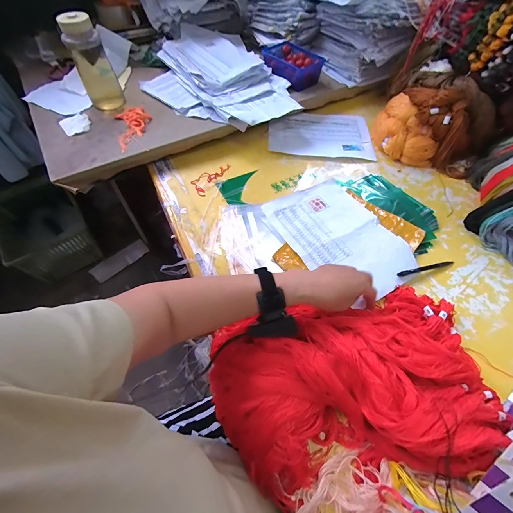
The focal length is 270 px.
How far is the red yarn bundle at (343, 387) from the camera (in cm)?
37.4
